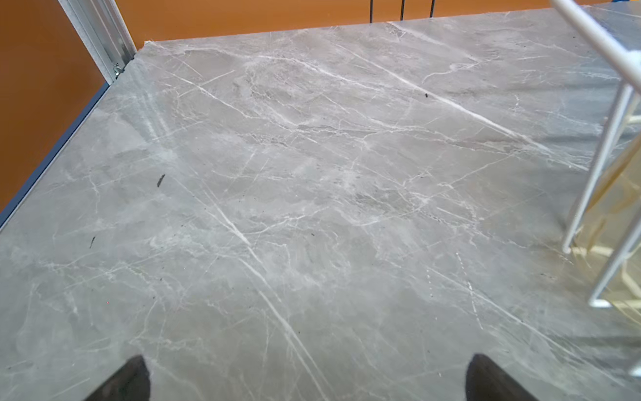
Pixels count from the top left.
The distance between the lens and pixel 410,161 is 23.8 cm.
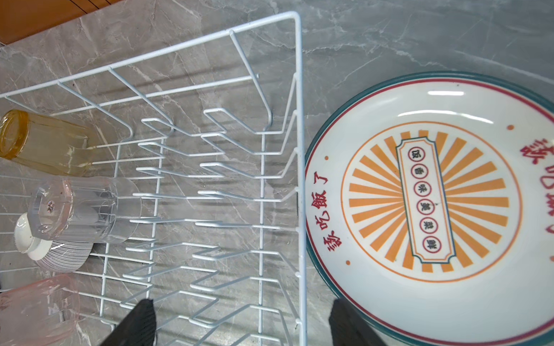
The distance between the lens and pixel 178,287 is 29.6 cm.
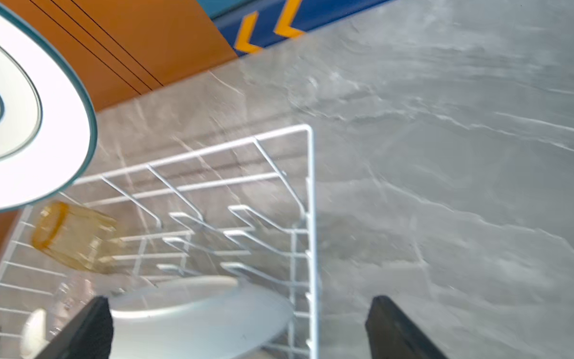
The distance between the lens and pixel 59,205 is 41.0 cm.
